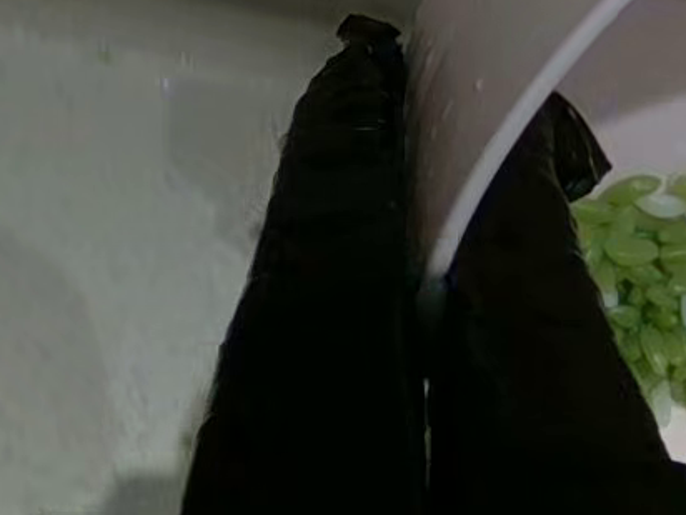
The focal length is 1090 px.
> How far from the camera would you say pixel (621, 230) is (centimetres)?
roughly 16.9 cm
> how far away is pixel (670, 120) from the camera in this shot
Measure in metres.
roughly 0.177 m
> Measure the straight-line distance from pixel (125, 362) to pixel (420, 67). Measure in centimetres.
roughly 35.9 cm
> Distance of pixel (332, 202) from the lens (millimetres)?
roughly 108 mm
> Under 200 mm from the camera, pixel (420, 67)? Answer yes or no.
yes
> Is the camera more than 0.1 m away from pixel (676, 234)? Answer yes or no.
yes
